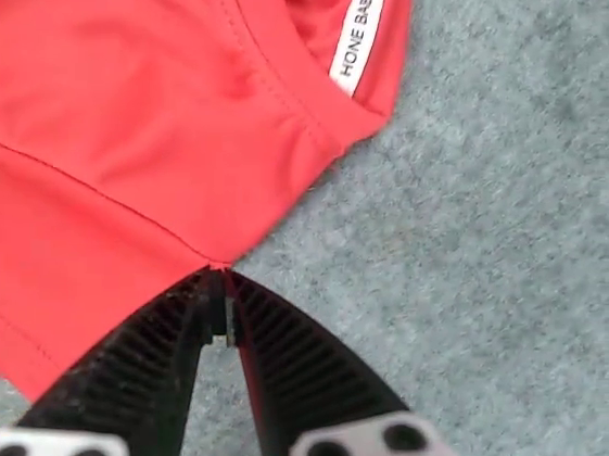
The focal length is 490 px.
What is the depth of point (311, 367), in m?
0.094
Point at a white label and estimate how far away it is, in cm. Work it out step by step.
Location: (362, 21)
Edge pixels: (344, 20), (377, 28)
Apparent span = √((377 − 344)² + (28 − 20)²) = 34 px
True span ≈ 1.1 cm
Distance = focal length × true span ÷ apparent span = 490 × 1.1 ÷ 34 = 15.9 cm
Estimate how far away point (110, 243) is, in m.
0.183
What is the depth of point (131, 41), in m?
0.163
